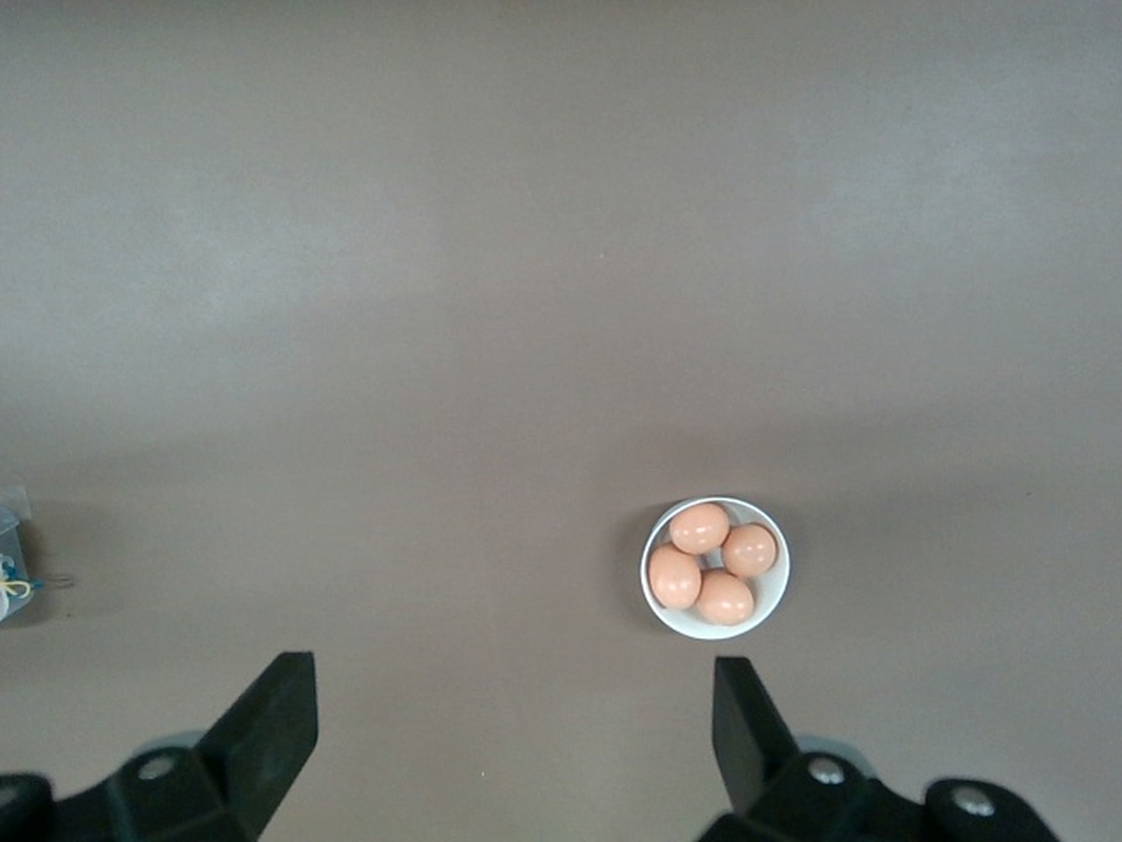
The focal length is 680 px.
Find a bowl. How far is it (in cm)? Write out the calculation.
Pixel: (768, 586)
Opposite edges: (640, 568), (789, 568)
Apparent size = 789 - 640 = 149 px
True size ≈ 11.8 cm
Distance = focal length * true size / apparent size = 680 * 11.8 / 149 = 53.9 cm
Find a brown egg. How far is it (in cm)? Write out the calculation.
Pixel: (672, 570)
Opposite edges: (674, 548), (674, 607)
Apparent size = 607 - 548 = 59 px
True size ≈ 4.6 cm
Distance = focal length * true size / apparent size = 680 * 4.6 / 59 = 53.0 cm
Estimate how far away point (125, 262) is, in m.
0.537
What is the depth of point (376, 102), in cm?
52.1
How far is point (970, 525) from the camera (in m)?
0.580
